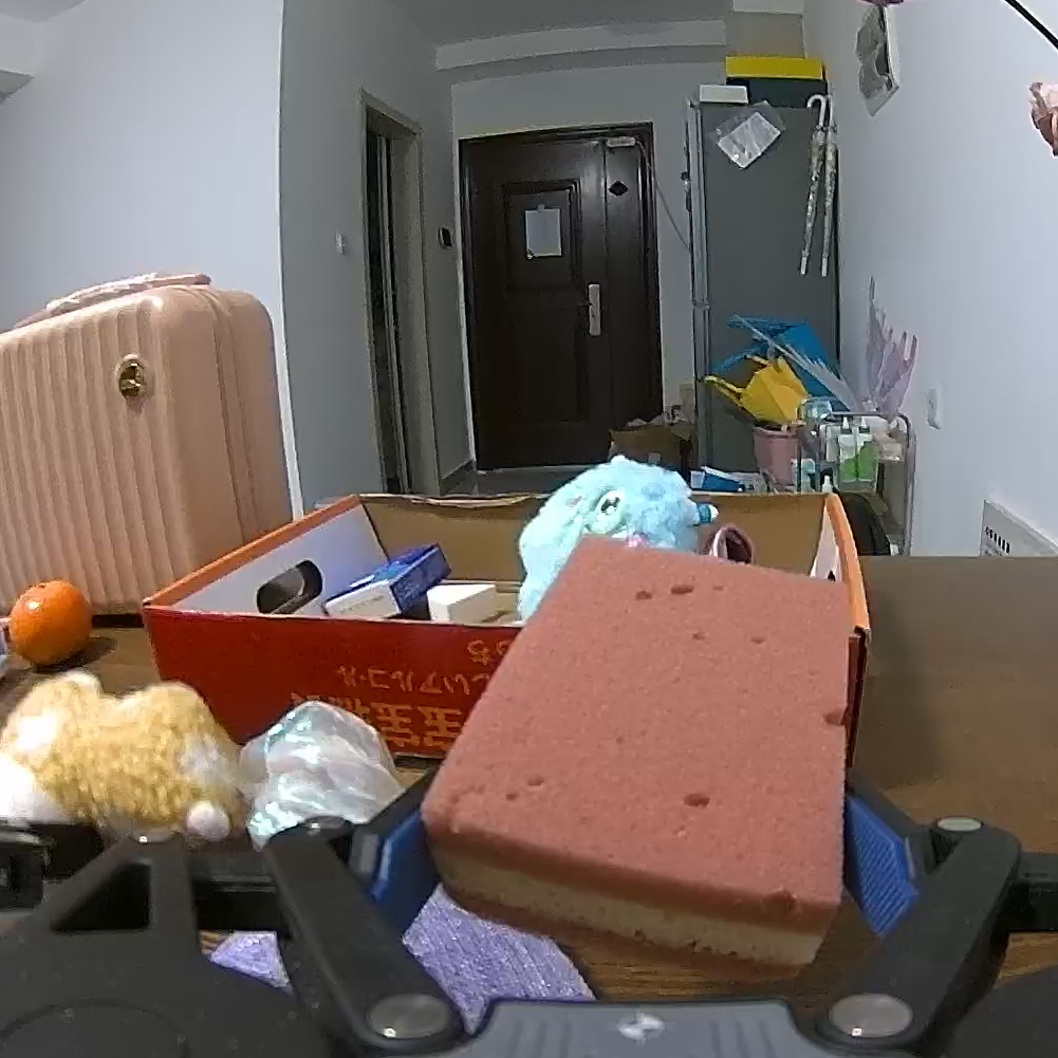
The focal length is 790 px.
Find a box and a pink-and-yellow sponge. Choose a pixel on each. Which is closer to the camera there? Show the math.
Box: pixel (326, 673), depth: about 31.2 cm
Pink-and-yellow sponge: pixel (653, 726), depth: about 13.2 cm
Depths: 13.2 < 31.2
Closer to the camera: pink-and-yellow sponge
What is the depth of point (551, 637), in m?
0.15
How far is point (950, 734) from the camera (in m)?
0.34
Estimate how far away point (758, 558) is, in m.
0.49
